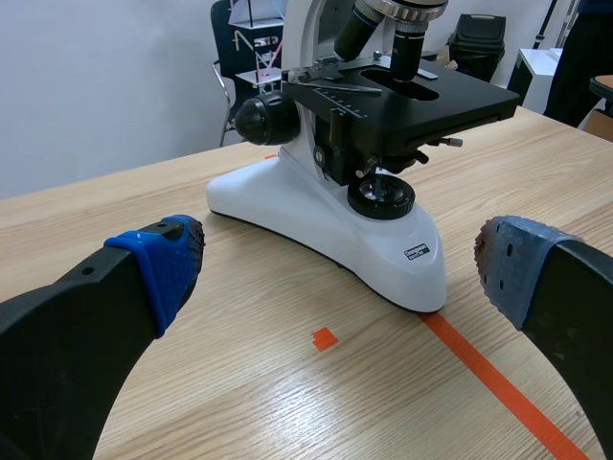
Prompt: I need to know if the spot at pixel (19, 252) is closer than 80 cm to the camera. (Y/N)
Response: Y.

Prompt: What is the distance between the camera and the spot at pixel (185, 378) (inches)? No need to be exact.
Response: Around 12 in.

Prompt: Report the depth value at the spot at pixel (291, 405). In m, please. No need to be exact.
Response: Around 0.29 m.

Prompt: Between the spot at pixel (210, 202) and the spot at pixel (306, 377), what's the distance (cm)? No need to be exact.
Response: Around 24 cm.

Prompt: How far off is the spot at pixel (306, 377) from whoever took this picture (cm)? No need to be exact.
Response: Around 31 cm.

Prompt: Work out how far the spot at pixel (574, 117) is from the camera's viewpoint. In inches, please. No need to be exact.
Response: Around 51 in.

